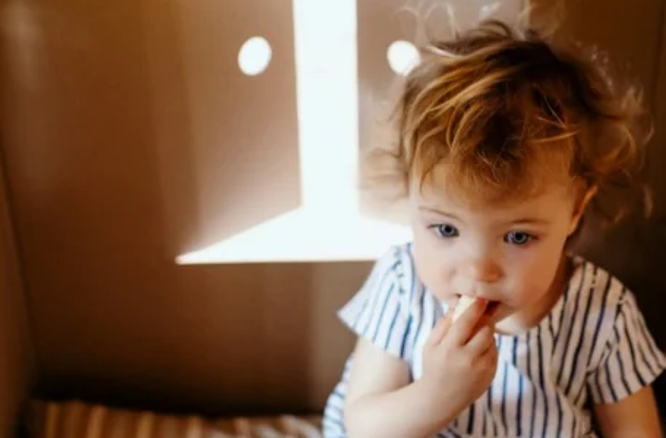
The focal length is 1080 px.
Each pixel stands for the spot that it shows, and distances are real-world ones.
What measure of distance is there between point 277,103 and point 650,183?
372 millimetres

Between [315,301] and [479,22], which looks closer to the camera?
[479,22]

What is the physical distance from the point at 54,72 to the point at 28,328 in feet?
0.94

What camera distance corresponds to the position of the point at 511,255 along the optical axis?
80 centimetres

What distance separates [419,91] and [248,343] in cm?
40

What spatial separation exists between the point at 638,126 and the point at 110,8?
0.50 metres

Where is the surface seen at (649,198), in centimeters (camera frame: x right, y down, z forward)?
(30, -2, 103)

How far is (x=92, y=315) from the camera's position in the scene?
3.65ft

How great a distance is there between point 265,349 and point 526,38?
451 mm

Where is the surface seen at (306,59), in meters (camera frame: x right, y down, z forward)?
(-0.03, -0.15, 1.03)

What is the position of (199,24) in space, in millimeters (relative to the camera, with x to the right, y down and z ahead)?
(-123, -179, 984)

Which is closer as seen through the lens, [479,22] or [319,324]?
[479,22]

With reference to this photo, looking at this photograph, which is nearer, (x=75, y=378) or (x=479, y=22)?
(x=479, y=22)

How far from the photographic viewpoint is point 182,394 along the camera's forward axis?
3.82 ft

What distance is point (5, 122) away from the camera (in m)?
1.01

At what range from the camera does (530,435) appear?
3.02 ft

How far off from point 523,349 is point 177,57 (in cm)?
41

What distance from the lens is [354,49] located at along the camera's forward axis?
1015 millimetres

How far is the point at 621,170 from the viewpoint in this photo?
0.93m

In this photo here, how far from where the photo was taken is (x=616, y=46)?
3.21ft

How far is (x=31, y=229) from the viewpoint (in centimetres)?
107
